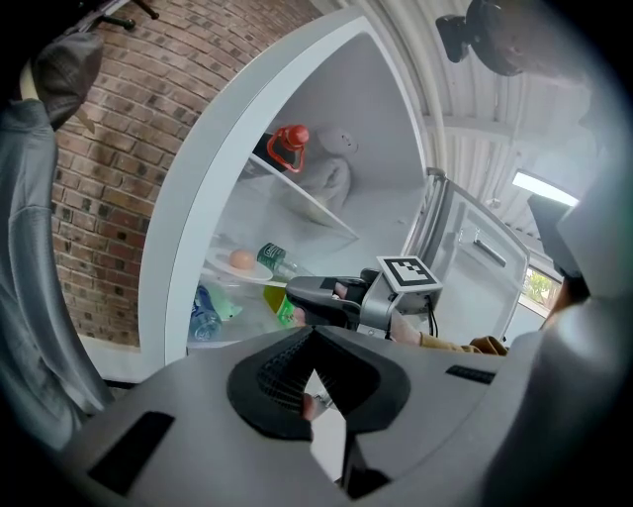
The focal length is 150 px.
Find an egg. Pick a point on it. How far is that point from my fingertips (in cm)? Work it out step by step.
Where the fingertips would meet: at (325, 321), depth: about 11.0 cm
Egg: at (241, 260), depth: about 28.0 cm
Ahead = object depth - fingertip depth = 28.0 - 11.0 = 17.0 cm
Right of the fingertips: about -15.4 cm
Down from the fingertips: about -3.8 cm
Straight-line distance = sqrt(ahead^2 + right^2 + down^2) = sqrt(17.0^2 + (-15.4)^2 + (-3.8)^2) = 23.3 cm
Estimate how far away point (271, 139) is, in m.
0.17
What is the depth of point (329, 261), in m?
0.53
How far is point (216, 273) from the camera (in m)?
0.22
